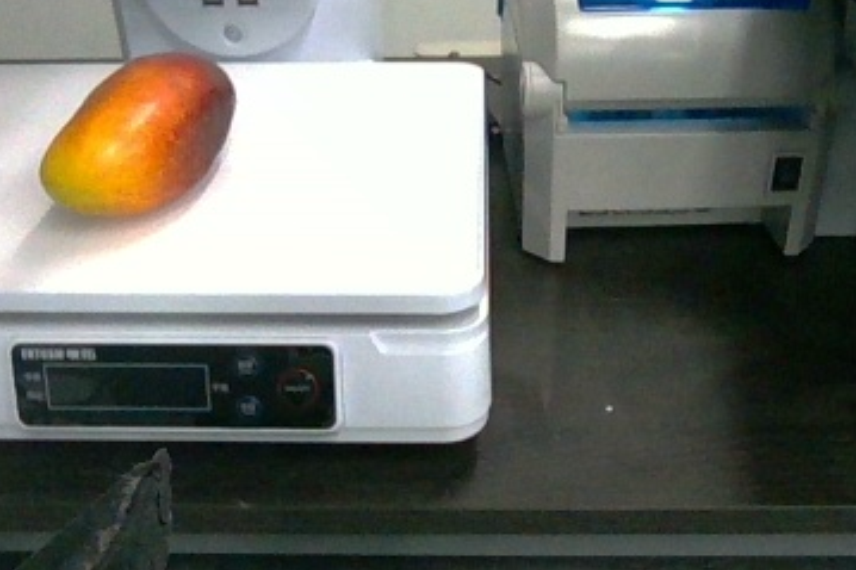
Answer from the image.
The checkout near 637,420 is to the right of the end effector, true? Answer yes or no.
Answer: yes
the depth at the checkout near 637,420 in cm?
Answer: 45.2 centimeters
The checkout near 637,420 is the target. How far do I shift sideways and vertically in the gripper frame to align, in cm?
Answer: 6.6 centimeters to the right; 21.6 centimeters down
